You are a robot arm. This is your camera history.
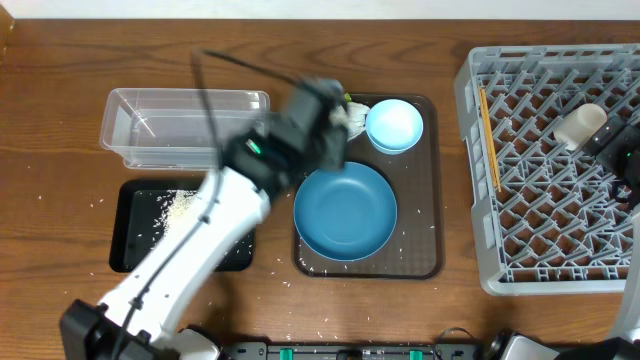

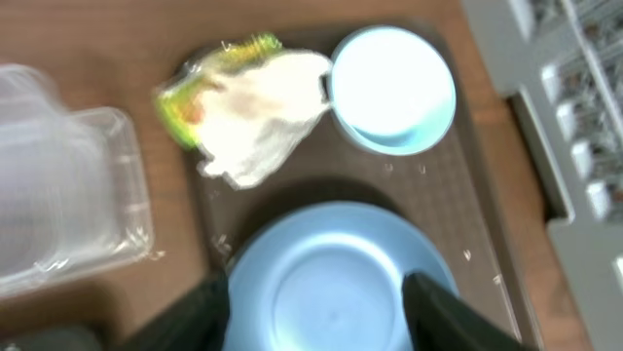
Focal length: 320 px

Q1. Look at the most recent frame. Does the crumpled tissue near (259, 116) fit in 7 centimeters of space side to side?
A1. no

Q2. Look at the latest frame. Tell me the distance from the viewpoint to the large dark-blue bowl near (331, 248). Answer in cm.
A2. 30.2 centimeters

